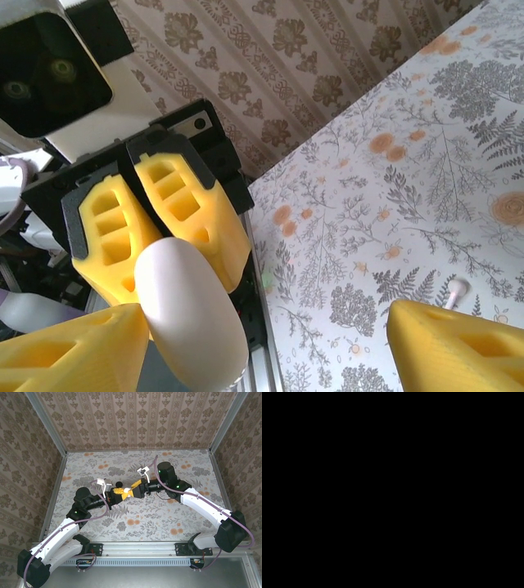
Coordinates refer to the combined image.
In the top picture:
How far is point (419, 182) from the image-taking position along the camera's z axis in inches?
16.48

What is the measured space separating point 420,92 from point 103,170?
1.701ft

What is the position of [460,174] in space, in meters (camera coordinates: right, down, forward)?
(0.240, -0.026, 0.387)

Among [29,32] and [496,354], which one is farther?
[29,32]

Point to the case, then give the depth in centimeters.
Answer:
(189, 314), 7.9 centimeters

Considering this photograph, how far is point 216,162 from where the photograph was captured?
173 mm

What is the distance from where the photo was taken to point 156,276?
0.08 metres

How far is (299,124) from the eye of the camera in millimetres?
709

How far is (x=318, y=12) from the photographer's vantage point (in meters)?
0.58

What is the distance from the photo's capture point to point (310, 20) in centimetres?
58.5

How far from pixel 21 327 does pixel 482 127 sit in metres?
0.83

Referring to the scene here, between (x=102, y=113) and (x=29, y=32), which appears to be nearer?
(x=29, y=32)

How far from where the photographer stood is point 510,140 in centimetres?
37.0

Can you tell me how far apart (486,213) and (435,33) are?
46.4cm

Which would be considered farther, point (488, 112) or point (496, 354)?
point (488, 112)

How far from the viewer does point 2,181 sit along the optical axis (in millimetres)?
308

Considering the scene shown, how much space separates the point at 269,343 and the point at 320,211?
20.8 cm

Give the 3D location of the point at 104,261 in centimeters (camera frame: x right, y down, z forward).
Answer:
(-5.4, 2.2, 10.8)
